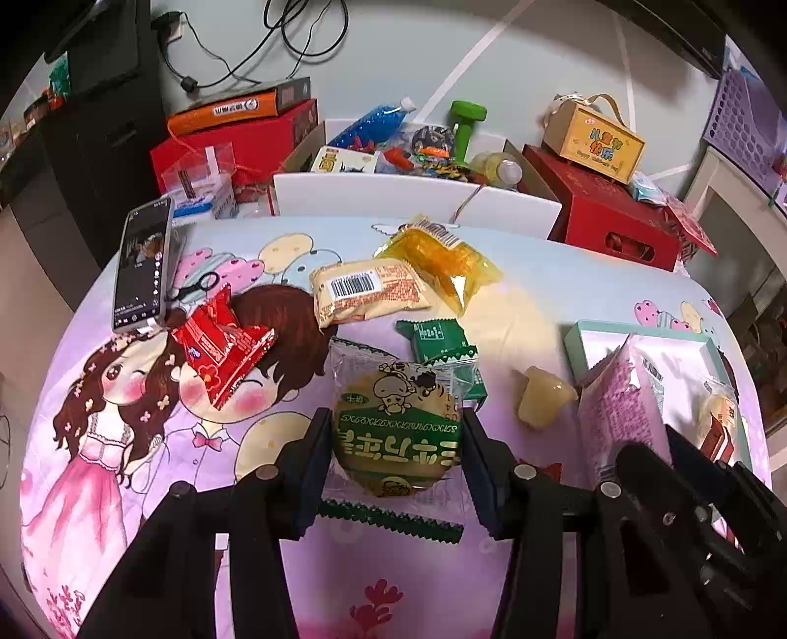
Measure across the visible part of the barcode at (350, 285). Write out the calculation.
Real size ≈ 3.8 cm
Edge pixels: (330, 289), (378, 280)
Size in the image = √((378 - 330)² + (289 - 280)²) = 49 px
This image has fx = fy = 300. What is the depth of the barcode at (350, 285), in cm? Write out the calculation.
Depth = focal length · real size / size in the image = 300 · 3.8 / 49 = 23.3 cm
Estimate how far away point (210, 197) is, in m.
0.372
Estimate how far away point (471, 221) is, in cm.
38.9
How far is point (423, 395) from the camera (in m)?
0.111
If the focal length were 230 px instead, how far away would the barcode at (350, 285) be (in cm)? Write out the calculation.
Depth = focal length · real size / size in the image = 230 · 3.8 / 49 = 17.8 cm
